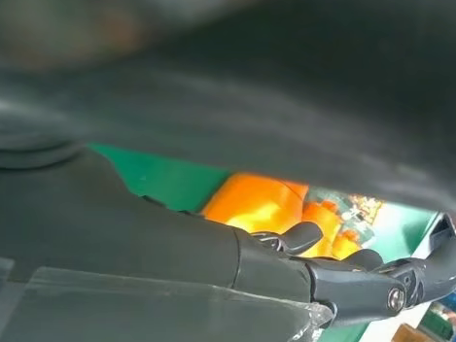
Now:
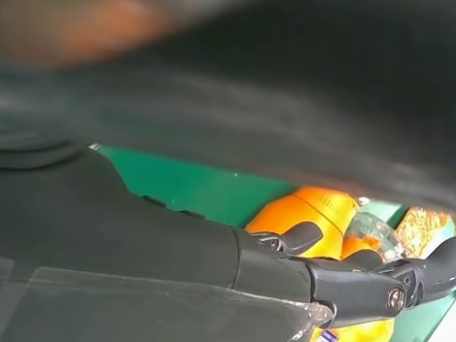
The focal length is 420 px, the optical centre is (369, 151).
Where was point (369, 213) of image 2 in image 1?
hidden
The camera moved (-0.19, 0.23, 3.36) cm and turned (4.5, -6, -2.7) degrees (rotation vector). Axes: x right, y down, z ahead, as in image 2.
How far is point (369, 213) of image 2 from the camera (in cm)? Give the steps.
Same point in image 1: hidden, so can't triangulate
Estimated depth ≈ 47.3 cm
